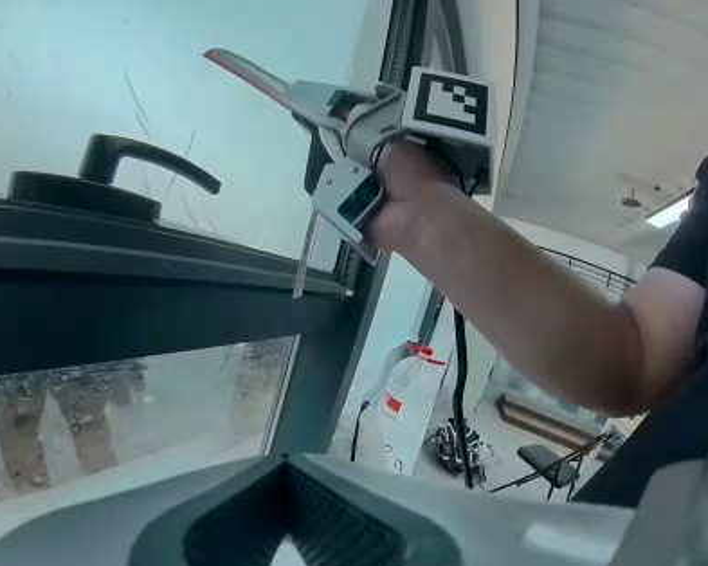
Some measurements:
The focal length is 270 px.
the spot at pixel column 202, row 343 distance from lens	24.2 centimeters
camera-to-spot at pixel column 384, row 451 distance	72.9 centimeters
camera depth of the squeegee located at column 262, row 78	25.0 centimeters
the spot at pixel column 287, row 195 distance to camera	40.5 centimeters
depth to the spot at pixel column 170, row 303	19.5 centimeters
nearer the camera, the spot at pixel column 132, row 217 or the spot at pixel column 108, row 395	the spot at pixel column 132, row 217
